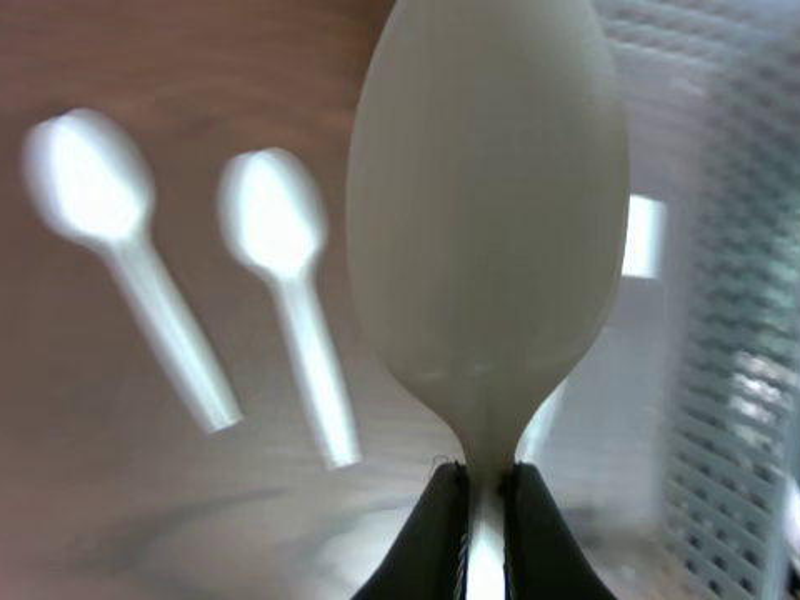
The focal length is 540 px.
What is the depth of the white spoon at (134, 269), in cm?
26.0
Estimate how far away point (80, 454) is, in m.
0.267
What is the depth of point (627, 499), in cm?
32.4
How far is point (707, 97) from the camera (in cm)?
31.3
